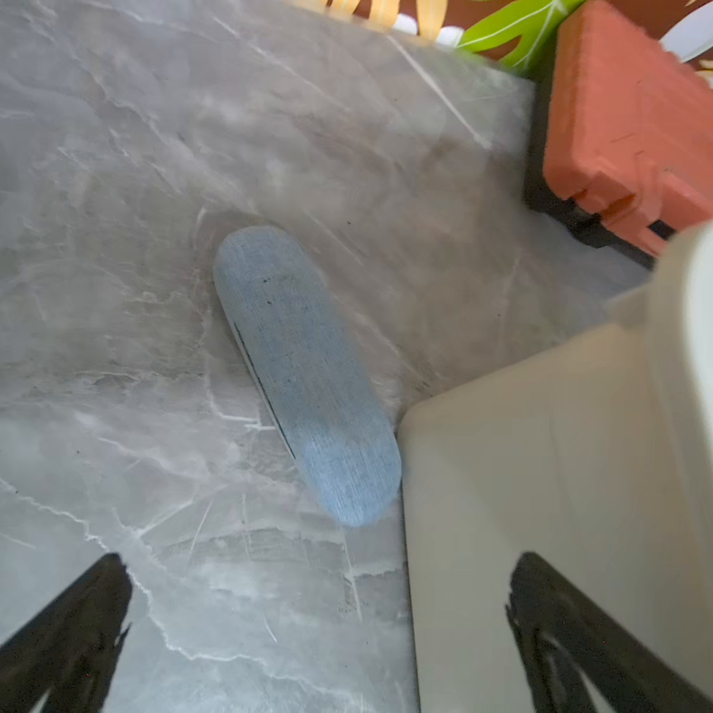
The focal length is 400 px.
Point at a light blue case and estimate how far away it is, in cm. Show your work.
Location: (306, 369)
Opposite edges: (239, 230), (379, 516)
Size in the image = sqrt((379 - 239)**2 + (516 - 230)**2) = 318 px
Actual size ~ 16.1 cm
Depth = focal length * actual size / size in the image = 400 * 16.1 / 318 = 20.3 cm
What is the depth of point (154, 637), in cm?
18.8
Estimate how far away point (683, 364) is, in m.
0.086
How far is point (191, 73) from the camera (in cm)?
26.2
